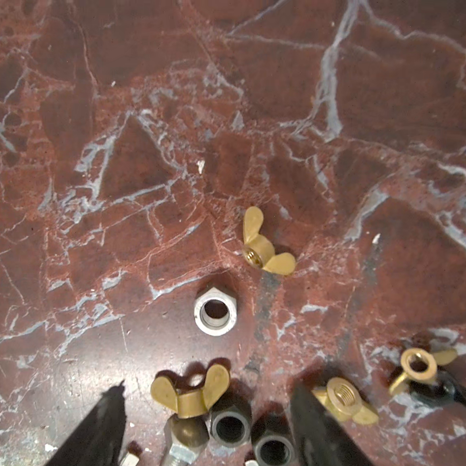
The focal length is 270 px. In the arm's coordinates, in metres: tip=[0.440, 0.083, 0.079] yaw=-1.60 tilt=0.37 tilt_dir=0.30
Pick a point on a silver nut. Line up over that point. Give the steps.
Silver nut: pixel (216, 303)
Spot straight below the gripper: (215, 323)
Offset right in the image ≈ 0.000 m
Offset up in the image ≈ 0.009 m
Image right, in the arm's axes = (cos(yaw), sin(yaw)) = (cos(-1.60), sin(-1.60)) = (-0.029, -1.000)
Image up, in the arm's axes = (-sin(yaw), cos(yaw)) = (1.000, -0.029)
Move = offset right × image right + offset up × image up = 0.000 × (-0.029, -1.000) + 0.009 × (1.000, -0.029) = (0.009, 0.000) m
New position = tip + move = (0.440, 0.083) + (0.009, 0.000) = (0.449, 0.083) m
Length of the move = √(0.009² + 0.000²) = 0.009 m
Already lined up (within 0.02 m)? 0.009 < 0.02, so yes
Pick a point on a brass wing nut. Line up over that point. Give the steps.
Brass wing nut: pixel (192, 404)
Spot straight below the gripper: (215, 323)
Offset right in the image ≈ -0.014 m
Offset up in the image ≈ -0.043 m
Image right, in the arm's axes = (cos(yaw), sin(yaw)) = (cos(-1.60), sin(-1.60)) = (-0.029, -1.000)
Image up, in the arm's axes = (-sin(yaw), cos(yaw)) = (1.000, -0.029)
Move = offset right × image right + offset up × image up = -0.014 × (-0.029, -1.000) + (-0.043) × (1.000, -0.029) = (-0.043, 0.015) m
New position = tip + move = (0.440, 0.083) + (-0.043, 0.015) = (0.397, 0.098) m
Length of the move = √((-0.043)² + 0.015²) = 0.046 m
Already lined up (within 0.02 m)? 0.046 ≥ 0.02, so no
